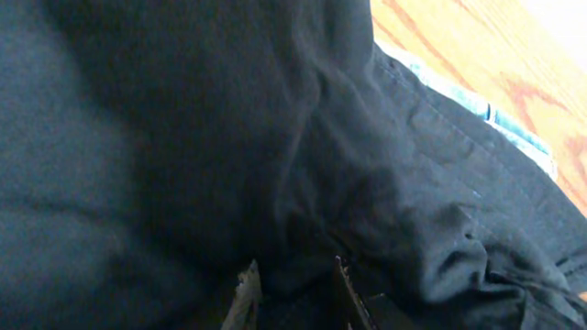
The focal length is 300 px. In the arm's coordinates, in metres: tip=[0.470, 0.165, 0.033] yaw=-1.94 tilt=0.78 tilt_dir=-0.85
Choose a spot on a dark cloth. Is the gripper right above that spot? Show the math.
Dark cloth: pixel (225, 140)
Going straight down, the gripper lands at: (278, 266)
Error right in the image ≈ -0.020 m
Error up in the image ≈ 0.045 m
Image right, in the arm's axes = (cos(yaw), sin(yaw)) = (cos(-1.94), sin(-1.94)) = (-0.361, -0.933)
Image up, in the arm's axes = (-sin(yaw), cos(yaw)) = (0.933, -0.361)
Move = error right × image right + error up × image up = -0.020 × (-0.361, -0.933) + 0.045 × (0.933, -0.361) = (0.049, 0.002) m
Goal = tip + move = (0.470, 0.165) + (0.049, 0.002) = (0.519, 0.167) m
Distance to move = √(0.049² + 0.002²) = 0.049 m
Lined up (within 0.02 m)? 0.049 ≥ 0.02, so no
